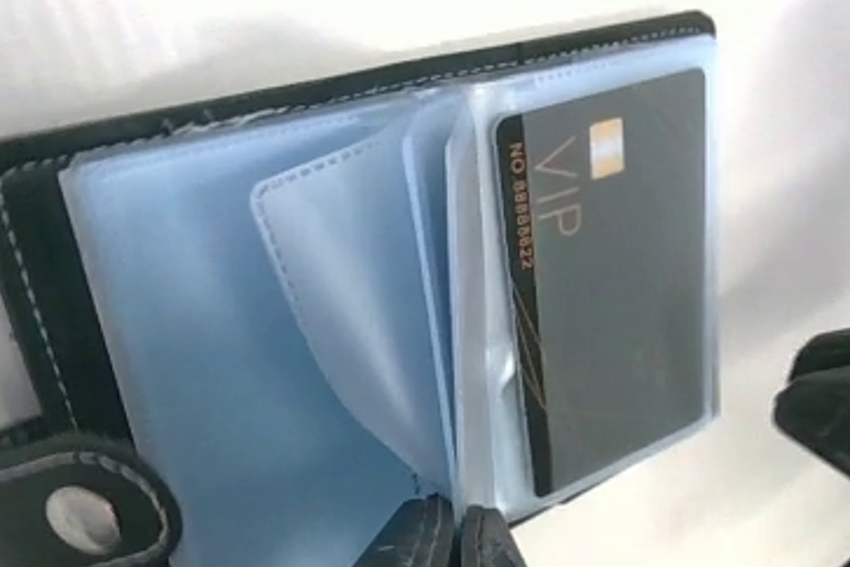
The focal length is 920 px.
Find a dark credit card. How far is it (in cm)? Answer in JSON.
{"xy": [614, 291], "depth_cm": 18.4}
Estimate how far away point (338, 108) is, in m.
0.15
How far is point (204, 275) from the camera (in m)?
0.14
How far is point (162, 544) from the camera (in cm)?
13.3
